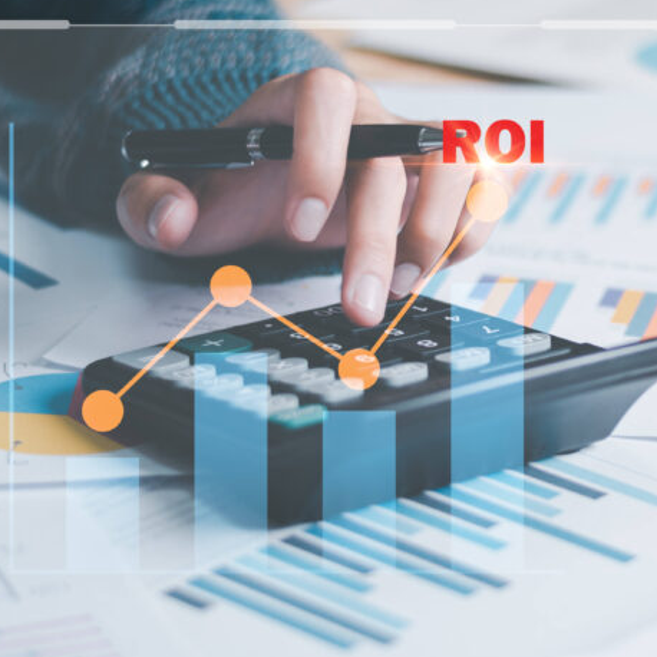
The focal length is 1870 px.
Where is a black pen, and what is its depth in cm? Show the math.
Pixel: (264, 145)
Endpoints: (122, 151), (441, 136)
Size in pixels = √((441 − 122)² + (151 − 136)²) = 319 px
Real size ≈ 9.7 cm
Depth = focal length × real size ÷ size in pixels = 1870 × 9.7 ÷ 319 = 56.9 cm
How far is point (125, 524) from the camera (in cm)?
50.4
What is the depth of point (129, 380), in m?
0.532
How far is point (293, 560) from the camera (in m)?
0.496
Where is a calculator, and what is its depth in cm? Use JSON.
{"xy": [403, 385], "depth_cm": 52.0}
